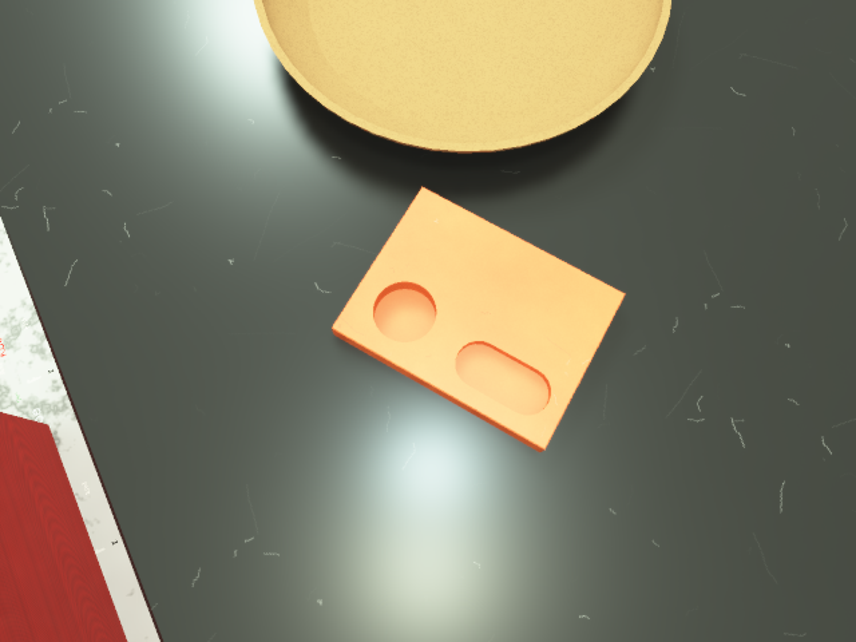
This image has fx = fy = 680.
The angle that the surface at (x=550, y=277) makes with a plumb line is 90°.
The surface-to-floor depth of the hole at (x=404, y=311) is 1.1 cm.
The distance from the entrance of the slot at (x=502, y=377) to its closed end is 0.6 cm.
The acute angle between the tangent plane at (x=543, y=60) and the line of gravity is 90°.
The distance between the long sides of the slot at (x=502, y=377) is 2.3 cm.
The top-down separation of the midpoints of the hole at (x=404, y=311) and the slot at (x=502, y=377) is 5.5 cm.
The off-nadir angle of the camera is 17°.
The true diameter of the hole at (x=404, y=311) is 3.0 cm.
